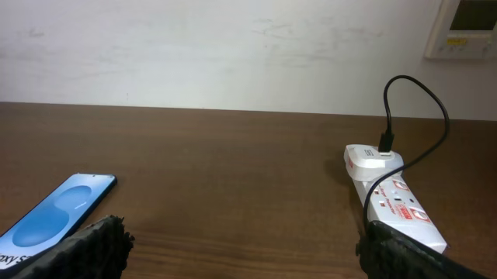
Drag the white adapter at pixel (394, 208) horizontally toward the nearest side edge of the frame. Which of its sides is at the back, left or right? left
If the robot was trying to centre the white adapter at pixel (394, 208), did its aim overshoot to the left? yes
